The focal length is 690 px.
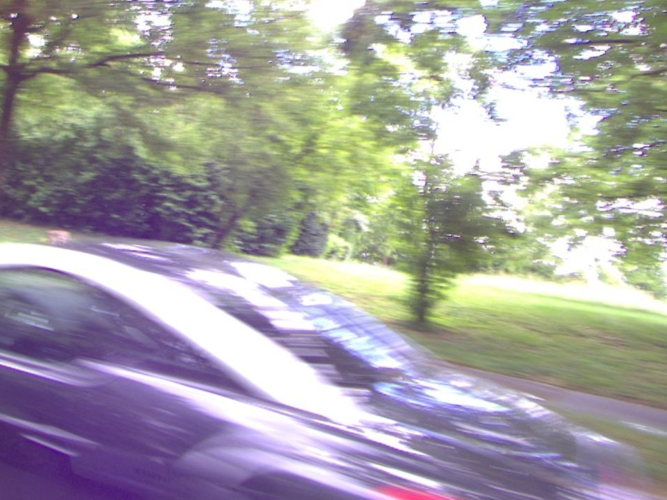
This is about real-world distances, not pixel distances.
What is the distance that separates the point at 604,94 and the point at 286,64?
9.43m

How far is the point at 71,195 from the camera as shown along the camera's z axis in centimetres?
1793

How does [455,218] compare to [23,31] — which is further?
[455,218]

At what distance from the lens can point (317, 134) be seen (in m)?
15.3

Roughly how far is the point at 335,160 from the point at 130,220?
642cm

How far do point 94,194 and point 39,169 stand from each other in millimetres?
2138

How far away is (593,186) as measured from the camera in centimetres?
1567

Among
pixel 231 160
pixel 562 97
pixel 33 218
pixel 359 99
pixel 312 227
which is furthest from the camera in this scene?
pixel 312 227

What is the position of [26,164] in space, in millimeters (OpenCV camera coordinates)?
(-8405, -2233, 17813)

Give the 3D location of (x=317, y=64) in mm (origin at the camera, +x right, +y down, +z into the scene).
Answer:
(-204, -2021, 7789)

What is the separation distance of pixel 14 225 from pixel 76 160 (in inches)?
108

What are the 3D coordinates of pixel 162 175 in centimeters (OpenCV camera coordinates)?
(-433, -180, 1695)

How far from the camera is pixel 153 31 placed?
212 inches

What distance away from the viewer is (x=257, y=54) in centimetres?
755

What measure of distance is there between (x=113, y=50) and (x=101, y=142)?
826 centimetres

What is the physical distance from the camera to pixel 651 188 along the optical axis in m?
16.3

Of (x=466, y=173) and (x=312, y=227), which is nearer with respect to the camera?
(x=466, y=173)

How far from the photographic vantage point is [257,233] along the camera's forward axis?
1784 centimetres

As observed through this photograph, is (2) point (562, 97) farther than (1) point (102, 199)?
No

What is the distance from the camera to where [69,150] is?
17976 mm

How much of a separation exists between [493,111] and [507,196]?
5.44 feet

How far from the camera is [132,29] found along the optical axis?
543 centimetres

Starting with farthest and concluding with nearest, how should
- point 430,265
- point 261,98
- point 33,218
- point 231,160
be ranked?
point 33,218 → point 231,160 → point 430,265 → point 261,98
